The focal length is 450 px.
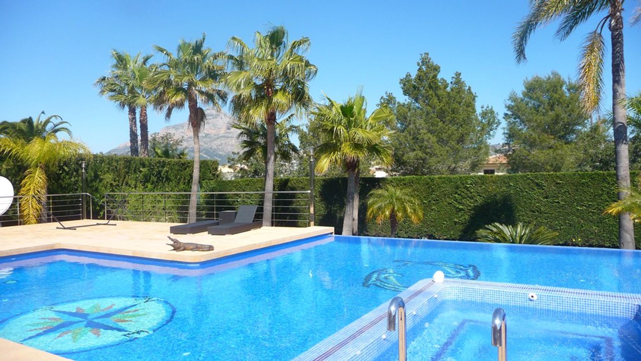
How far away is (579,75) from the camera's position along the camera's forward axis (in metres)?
10.1

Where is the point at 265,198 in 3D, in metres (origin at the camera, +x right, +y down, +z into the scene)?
(-1.75, 0.57, 14.34)

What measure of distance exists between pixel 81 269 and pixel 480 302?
24.6 feet

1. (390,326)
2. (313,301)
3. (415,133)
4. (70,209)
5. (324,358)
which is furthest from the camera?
(415,133)

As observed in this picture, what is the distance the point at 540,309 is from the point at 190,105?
14.3 m

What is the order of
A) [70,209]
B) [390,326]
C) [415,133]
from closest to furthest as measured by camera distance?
[390,326] → [70,209] → [415,133]

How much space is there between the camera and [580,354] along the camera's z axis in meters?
4.77

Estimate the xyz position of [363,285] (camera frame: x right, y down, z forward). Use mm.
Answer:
(712, 1756, 7488)

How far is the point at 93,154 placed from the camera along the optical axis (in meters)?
16.7

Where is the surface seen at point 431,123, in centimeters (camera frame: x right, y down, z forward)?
(582, -298, 2356)

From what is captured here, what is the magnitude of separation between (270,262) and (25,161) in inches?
393

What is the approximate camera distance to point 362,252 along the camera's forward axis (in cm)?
1055

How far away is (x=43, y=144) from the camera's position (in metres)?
14.0

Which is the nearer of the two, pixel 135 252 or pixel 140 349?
pixel 140 349

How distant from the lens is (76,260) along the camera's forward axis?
9883 mm

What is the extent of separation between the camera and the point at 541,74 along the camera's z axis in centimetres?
3488

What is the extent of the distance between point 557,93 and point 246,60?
27737 millimetres

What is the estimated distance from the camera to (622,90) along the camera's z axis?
32.0 feet

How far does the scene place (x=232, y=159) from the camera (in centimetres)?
3116

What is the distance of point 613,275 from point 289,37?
10.5 metres

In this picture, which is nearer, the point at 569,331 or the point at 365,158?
the point at 569,331

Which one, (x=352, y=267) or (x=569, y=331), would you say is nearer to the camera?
(x=569, y=331)

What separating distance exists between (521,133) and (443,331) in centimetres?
3145
